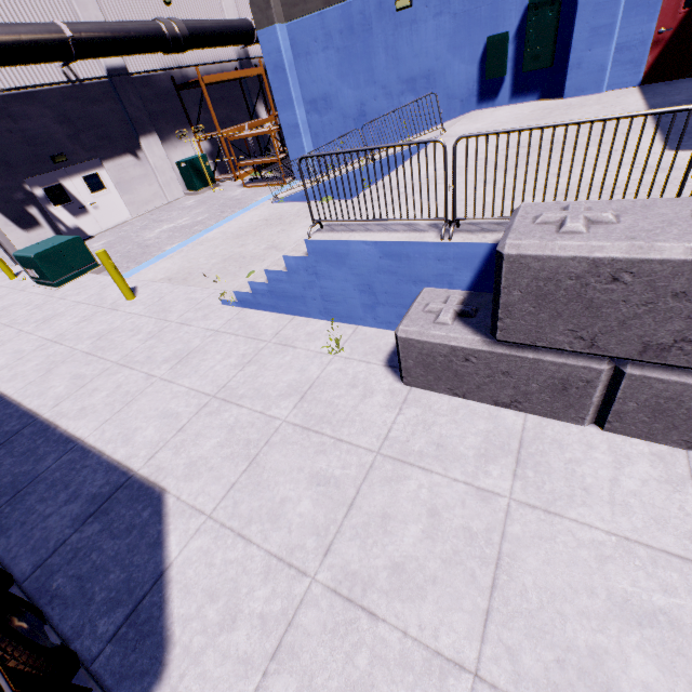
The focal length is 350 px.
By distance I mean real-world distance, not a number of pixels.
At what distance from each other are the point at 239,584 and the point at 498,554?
2.10 metres

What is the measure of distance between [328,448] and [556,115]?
374 inches

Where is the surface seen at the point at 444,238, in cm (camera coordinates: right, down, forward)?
(114, -124, 400)

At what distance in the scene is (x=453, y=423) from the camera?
145 inches

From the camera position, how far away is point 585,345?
2.85 m

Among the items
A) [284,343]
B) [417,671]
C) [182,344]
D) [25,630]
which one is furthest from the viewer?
[182,344]

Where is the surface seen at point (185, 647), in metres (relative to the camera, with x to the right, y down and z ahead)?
(-1.20, 2.25, 2.59)

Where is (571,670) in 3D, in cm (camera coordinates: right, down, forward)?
(138, 198, 211)

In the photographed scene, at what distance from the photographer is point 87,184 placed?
47.3 feet

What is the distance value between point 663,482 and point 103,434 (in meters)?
6.10

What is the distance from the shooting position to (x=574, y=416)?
3.34 metres

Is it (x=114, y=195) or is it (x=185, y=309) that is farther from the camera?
(x=114, y=195)

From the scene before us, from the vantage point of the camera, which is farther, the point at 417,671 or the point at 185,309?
the point at 185,309

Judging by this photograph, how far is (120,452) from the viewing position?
4285 millimetres

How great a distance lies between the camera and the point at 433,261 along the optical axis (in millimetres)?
4148

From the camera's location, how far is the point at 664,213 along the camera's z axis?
8.40 ft

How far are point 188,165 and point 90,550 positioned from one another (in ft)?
58.6

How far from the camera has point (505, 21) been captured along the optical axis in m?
9.64

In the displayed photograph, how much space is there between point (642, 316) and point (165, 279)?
9.47m

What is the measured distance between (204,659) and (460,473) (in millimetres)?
2461

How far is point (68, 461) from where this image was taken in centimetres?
434

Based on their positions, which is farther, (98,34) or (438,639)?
(98,34)

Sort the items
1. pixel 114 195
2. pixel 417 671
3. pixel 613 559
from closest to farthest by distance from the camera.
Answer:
pixel 417 671 → pixel 613 559 → pixel 114 195
